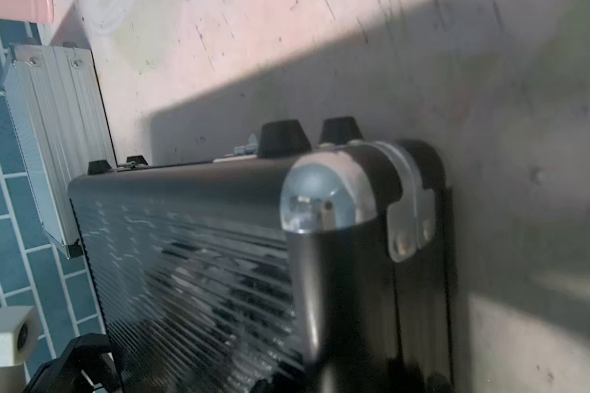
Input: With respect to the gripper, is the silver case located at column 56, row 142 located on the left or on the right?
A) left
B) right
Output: A
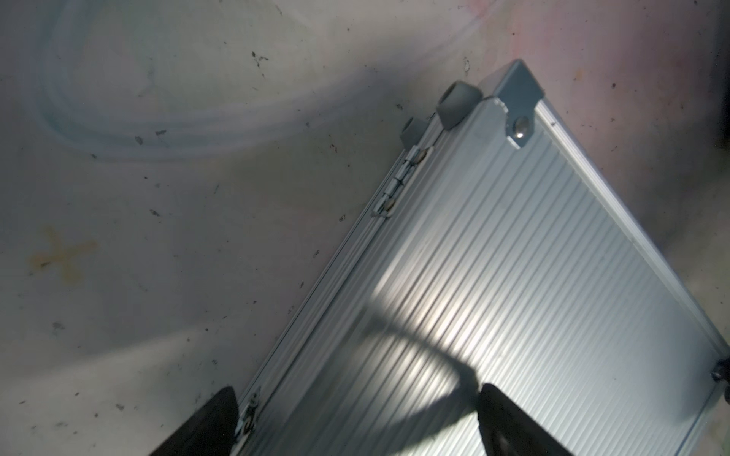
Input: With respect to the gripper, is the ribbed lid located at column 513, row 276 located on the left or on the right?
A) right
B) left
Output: A
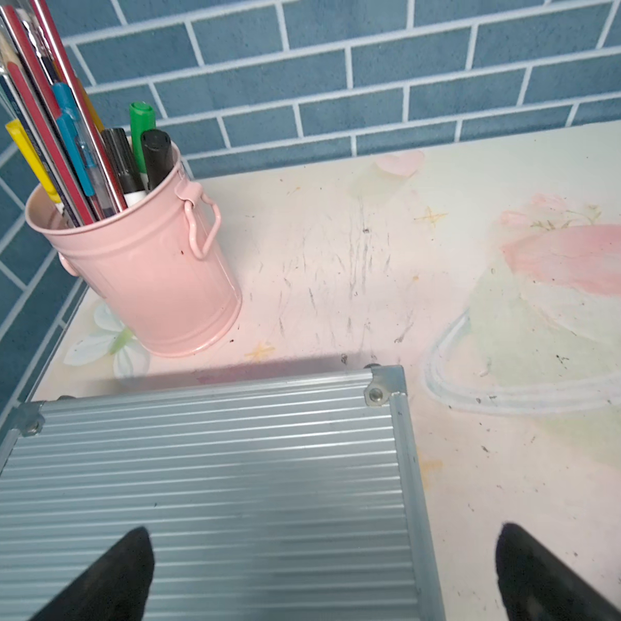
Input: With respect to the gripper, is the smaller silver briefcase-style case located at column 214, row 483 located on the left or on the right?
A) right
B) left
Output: B
